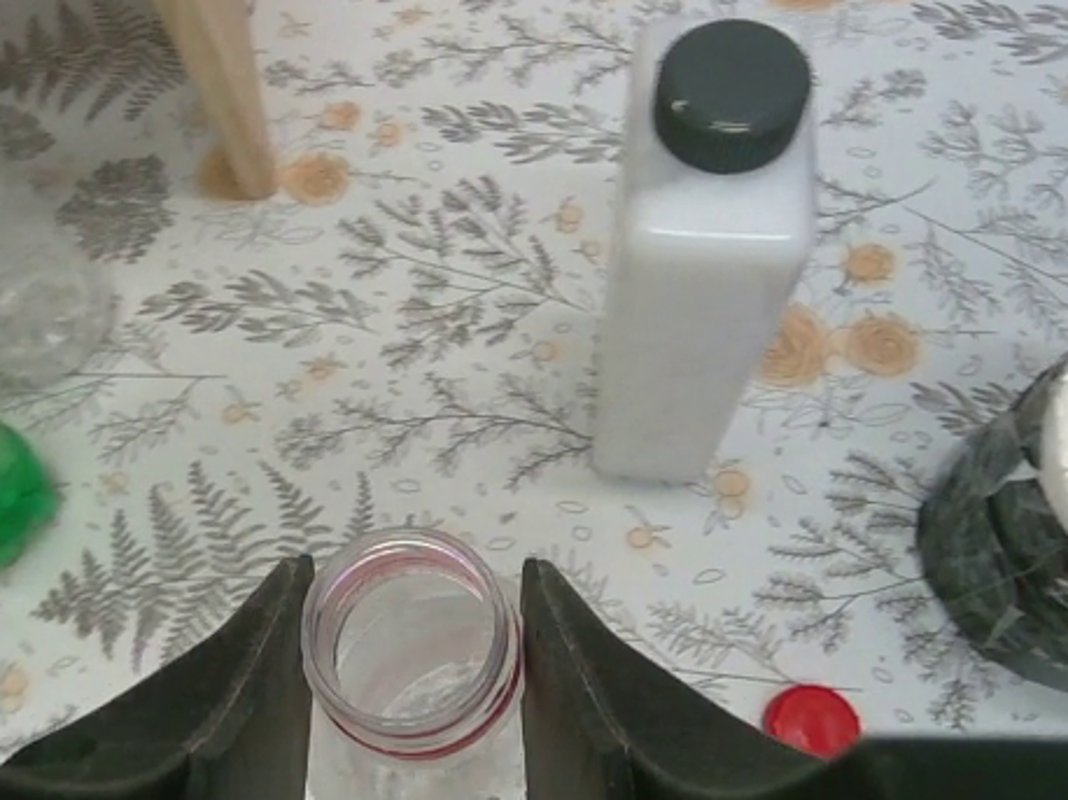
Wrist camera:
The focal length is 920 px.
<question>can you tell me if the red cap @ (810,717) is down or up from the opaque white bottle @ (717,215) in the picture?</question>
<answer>down</answer>
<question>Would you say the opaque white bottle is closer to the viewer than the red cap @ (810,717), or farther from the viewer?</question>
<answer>closer</answer>
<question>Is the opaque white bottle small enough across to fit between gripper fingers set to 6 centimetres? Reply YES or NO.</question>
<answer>YES</answer>
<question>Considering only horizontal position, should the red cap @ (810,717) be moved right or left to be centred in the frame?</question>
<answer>left</answer>
